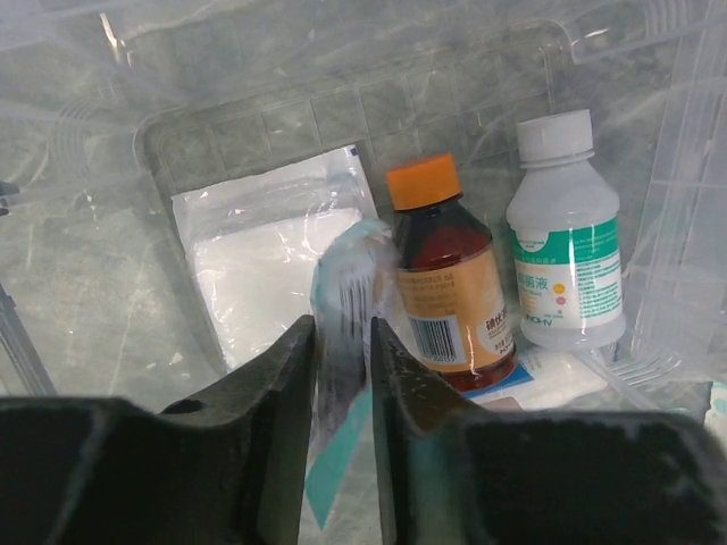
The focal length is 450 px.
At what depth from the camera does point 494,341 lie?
0.19 m

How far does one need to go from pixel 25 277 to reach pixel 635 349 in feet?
1.03

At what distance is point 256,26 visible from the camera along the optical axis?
184 millimetres

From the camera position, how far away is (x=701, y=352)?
259 millimetres

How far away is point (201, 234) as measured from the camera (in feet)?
0.65

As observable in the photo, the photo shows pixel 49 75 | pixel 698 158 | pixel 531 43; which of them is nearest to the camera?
pixel 49 75

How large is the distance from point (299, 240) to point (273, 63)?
0.08 m

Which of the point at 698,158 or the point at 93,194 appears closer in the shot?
the point at 93,194

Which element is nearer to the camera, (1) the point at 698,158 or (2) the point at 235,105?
(2) the point at 235,105

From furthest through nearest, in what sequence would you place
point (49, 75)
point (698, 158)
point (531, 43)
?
point (698, 158)
point (531, 43)
point (49, 75)

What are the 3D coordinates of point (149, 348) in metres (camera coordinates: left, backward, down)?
(0.103, -0.214, 0.035)

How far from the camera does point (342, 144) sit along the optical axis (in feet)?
0.66

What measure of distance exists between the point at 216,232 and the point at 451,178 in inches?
4.09

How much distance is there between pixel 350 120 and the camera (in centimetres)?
19.9

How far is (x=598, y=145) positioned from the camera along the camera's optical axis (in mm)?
218

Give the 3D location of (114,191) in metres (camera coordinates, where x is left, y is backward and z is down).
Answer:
(0.109, -0.193, -0.037)

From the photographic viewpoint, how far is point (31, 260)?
19.6cm

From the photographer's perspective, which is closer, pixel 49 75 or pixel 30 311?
pixel 49 75

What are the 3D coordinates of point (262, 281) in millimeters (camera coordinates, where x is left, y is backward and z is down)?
(43, -194, 2)

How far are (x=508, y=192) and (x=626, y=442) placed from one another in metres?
0.20

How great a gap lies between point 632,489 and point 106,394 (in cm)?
23.8

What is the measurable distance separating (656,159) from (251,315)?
0.702ft

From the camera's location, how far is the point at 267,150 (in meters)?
0.20
